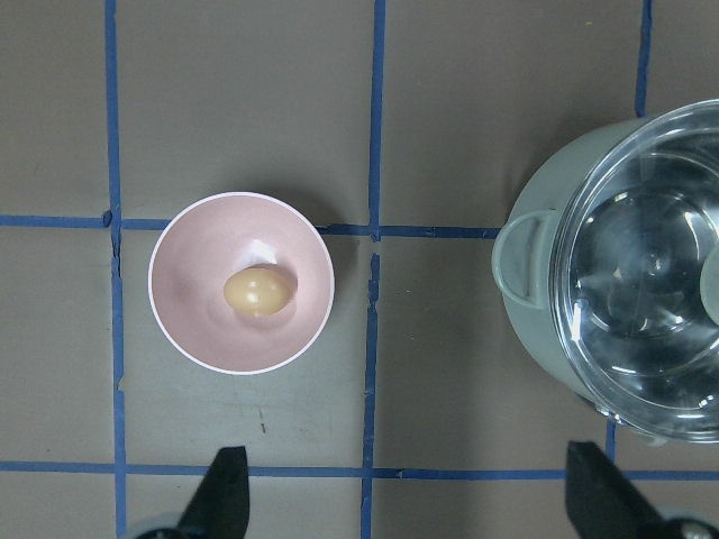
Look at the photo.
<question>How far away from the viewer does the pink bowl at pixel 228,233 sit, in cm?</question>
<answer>46.9 cm</answer>
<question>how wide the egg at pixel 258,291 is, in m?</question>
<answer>0.042 m</answer>
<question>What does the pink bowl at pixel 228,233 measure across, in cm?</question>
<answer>14.8 cm</answer>
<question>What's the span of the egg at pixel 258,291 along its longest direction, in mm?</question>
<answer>59 mm</answer>
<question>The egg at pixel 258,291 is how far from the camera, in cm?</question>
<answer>44.8 cm</answer>
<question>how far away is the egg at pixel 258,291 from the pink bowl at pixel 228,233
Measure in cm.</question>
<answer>6.4 cm</answer>
